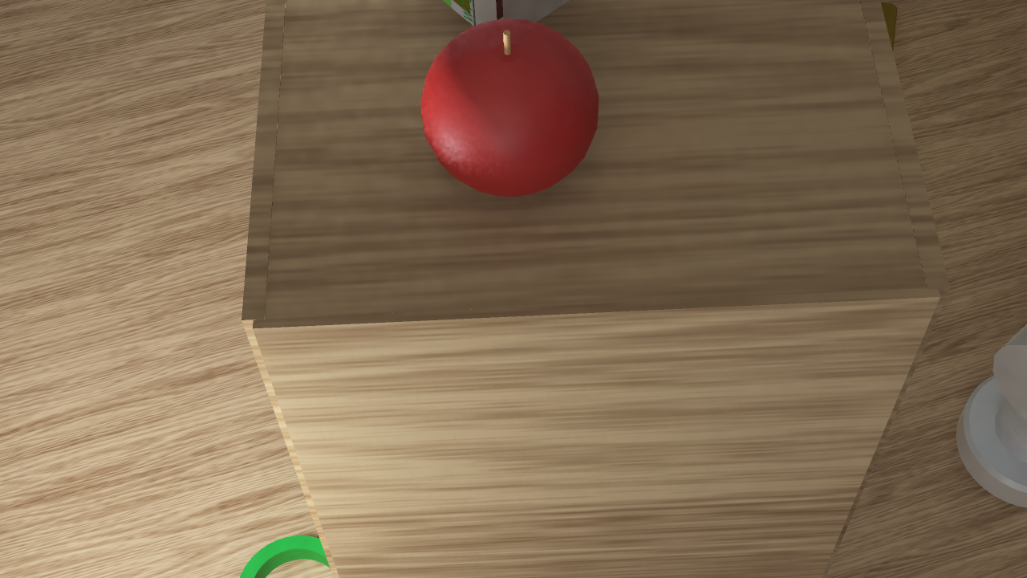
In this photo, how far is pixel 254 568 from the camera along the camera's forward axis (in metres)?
1.210

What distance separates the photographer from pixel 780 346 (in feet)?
1.784

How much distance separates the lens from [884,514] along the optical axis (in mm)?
1248

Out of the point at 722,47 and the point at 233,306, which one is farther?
the point at 233,306

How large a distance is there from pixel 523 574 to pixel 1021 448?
65.3 cm

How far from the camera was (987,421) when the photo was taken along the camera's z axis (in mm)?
1256

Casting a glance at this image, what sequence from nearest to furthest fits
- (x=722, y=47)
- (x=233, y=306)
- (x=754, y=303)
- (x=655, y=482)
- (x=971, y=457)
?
(x=754, y=303) → (x=722, y=47) → (x=655, y=482) → (x=971, y=457) → (x=233, y=306)

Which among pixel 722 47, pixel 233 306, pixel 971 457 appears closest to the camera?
pixel 722 47

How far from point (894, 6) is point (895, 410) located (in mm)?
1055

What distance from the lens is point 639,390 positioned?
1.867ft

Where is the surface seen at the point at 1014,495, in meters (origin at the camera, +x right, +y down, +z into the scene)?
(0.435, 0.179, 1.233)

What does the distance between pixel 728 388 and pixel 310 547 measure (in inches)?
28.46

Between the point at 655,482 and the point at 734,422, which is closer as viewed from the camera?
the point at 734,422

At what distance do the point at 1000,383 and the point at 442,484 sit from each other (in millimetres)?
677

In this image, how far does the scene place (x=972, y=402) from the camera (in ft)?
4.153

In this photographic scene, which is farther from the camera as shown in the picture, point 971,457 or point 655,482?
point 971,457

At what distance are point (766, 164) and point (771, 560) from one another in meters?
0.259

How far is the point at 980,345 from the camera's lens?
1.337 m

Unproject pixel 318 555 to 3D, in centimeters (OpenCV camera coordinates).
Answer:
(-16.8, 22.9, 122.2)

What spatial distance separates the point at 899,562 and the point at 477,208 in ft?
2.648

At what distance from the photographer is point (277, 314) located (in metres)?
0.521

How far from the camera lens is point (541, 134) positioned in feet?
1.652

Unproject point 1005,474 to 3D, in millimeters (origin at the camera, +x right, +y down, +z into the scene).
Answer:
(425, 160, 1228)
